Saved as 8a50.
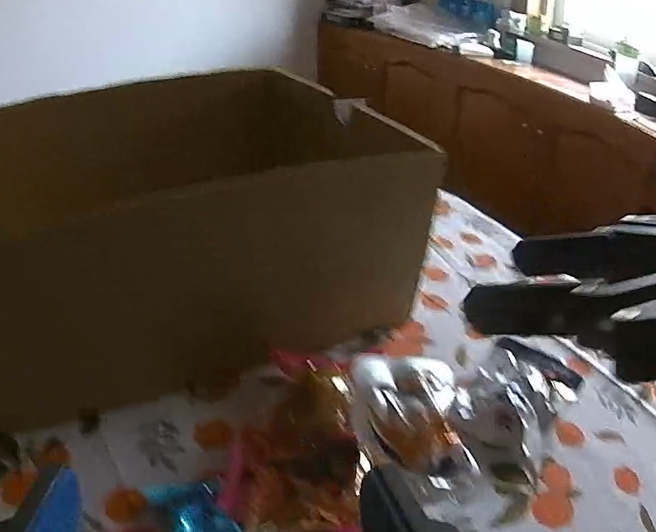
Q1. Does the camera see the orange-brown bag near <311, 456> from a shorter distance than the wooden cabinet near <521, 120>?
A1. Yes

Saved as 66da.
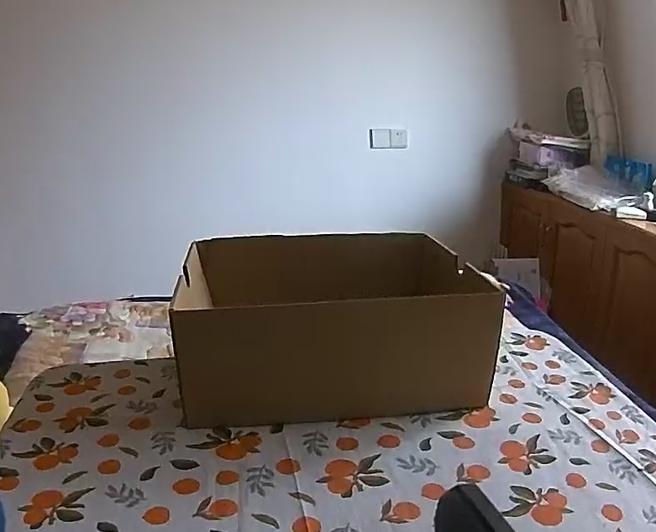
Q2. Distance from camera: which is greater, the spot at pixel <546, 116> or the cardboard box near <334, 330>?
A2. The spot at pixel <546, 116> is deeper.

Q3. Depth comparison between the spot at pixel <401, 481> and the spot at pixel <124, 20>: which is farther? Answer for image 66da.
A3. That would be the spot at pixel <124, 20>.

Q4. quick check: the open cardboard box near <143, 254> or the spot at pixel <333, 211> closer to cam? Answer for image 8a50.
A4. It looks like the open cardboard box near <143, 254> is nearer.

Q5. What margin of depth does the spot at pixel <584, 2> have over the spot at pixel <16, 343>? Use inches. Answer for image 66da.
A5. 32.8 in farther.

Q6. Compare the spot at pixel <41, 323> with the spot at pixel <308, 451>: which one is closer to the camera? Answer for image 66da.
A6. The spot at pixel <308, 451> is nearer the lens.

